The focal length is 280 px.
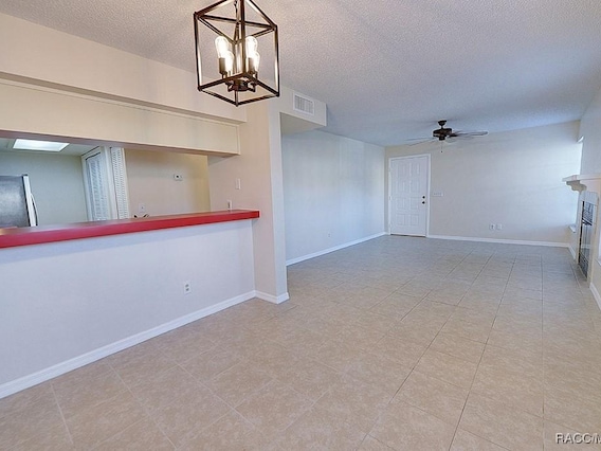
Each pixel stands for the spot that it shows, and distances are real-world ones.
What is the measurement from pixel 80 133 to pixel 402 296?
341 cm

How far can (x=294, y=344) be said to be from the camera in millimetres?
2257

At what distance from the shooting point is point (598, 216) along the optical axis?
3165mm

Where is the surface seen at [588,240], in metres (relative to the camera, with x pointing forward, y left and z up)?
(3.59, -3.63, -0.19)

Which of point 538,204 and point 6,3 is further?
point 538,204

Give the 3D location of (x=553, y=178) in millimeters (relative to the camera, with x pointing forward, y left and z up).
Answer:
(5403, -4812, 897)

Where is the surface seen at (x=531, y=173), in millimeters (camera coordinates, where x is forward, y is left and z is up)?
(5596, -4554, 1036)

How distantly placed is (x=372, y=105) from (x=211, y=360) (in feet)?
11.4

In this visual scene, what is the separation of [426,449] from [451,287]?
2505 millimetres

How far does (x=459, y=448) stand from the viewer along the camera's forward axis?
1.32 metres

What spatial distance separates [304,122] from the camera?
136 inches

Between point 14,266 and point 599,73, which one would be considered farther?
point 599,73

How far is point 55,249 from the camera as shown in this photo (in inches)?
75.2

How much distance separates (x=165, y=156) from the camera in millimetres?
4180

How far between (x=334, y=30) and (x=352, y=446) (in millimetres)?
2530

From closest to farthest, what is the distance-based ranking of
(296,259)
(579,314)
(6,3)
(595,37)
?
(6,3)
(595,37)
(579,314)
(296,259)

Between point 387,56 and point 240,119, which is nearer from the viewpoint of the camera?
point 387,56

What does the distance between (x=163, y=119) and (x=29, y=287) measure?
1673 mm

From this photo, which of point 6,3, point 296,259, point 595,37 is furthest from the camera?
point 296,259

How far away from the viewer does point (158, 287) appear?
246 cm

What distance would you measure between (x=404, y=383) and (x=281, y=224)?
1933mm

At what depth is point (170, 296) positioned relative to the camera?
2.55m

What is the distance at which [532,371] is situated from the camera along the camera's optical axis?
188 cm
